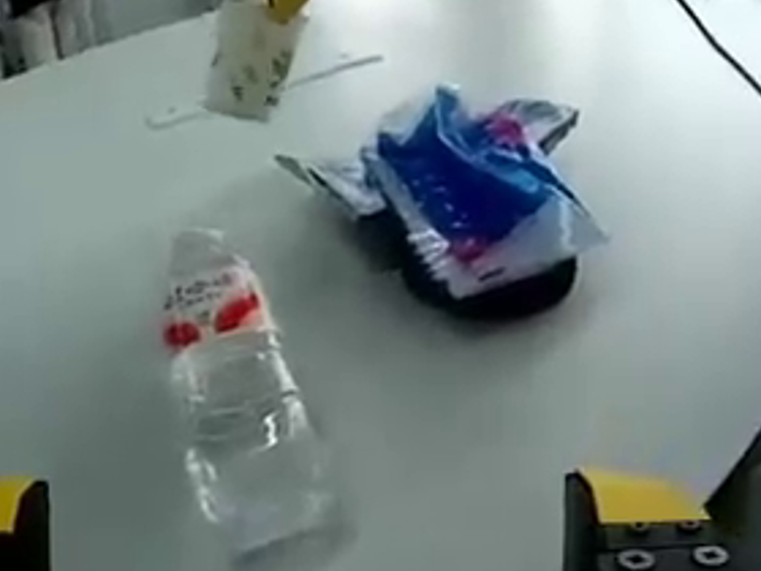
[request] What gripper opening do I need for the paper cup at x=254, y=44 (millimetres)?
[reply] 53 millimetres wide.
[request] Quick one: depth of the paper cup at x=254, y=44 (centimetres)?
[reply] It's 37.6 centimetres away.
